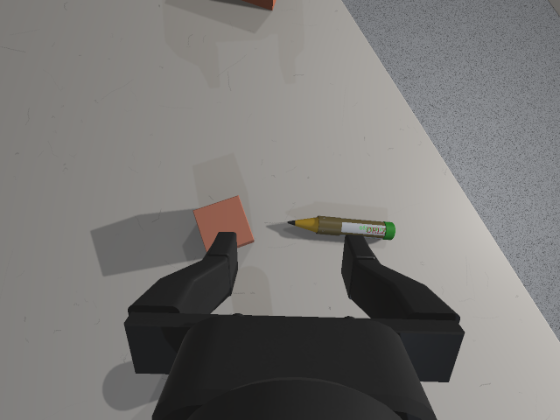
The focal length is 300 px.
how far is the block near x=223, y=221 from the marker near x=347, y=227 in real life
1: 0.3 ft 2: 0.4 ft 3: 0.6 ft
2
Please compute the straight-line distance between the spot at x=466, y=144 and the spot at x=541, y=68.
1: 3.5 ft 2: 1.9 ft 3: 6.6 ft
2
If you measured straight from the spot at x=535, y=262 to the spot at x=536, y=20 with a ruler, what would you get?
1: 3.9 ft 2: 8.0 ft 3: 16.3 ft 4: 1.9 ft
1
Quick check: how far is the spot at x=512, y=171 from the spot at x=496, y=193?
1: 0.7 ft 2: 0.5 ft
2
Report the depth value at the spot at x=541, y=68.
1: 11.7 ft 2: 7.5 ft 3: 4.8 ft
3
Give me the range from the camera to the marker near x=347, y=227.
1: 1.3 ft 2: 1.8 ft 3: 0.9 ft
3
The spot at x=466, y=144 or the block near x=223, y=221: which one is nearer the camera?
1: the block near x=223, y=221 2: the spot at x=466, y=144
1
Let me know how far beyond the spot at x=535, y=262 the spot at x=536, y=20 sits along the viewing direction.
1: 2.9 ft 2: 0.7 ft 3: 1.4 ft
2
